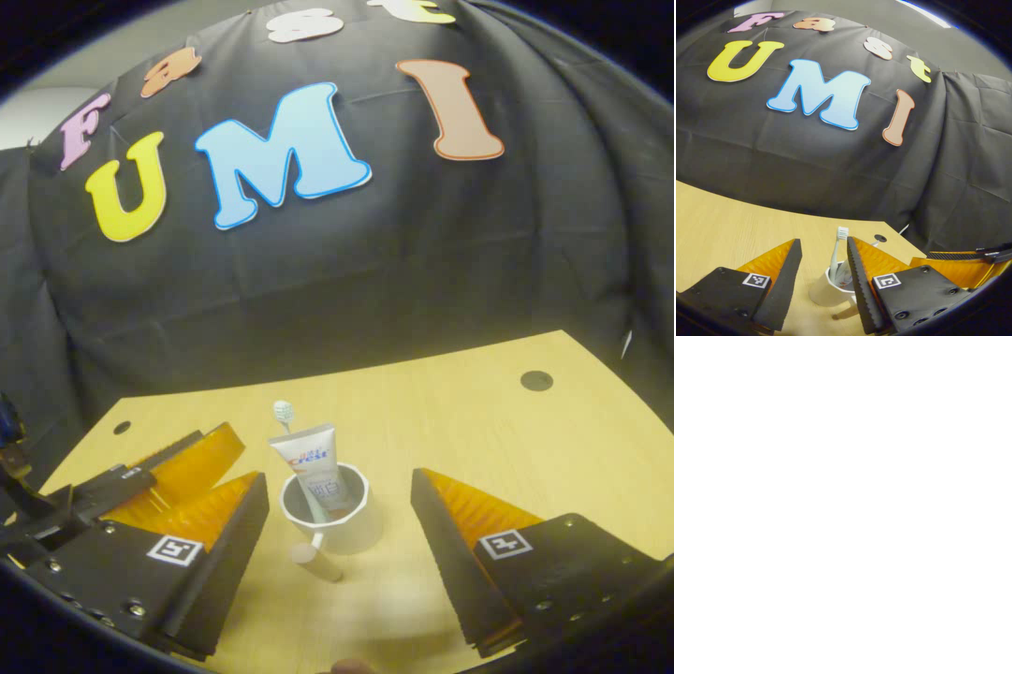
<question>Please compare point (x=829, y=196) and point (x=866, y=261) and say which is nearer to the camera.</question>
<answer>Point (x=866, y=261).</answer>
<question>Checking: how far is point (x=726, y=118) from my camera right now? [m]</question>
<answer>0.430 m.</answer>
<question>Let me know the depth of point (x=829, y=113). [m]</question>
<answer>0.595 m.</answer>
<question>Estimate the distance between the camera and point (x=900, y=114). [m]</question>
<answer>0.693 m.</answer>
<question>What is the distance between point (x=726, y=118) and point (x=900, y=114), measured point to point? [m]</question>
<answer>0.805 m.</answer>
<question>What depth would a depth sensor at the camera report for point (x=795, y=155)? [m]</question>
<answer>0.583 m.</answer>
<question>how far is it point (x=866, y=261) to point (x=795, y=155)
[m]</question>
<answer>0.554 m.</answer>
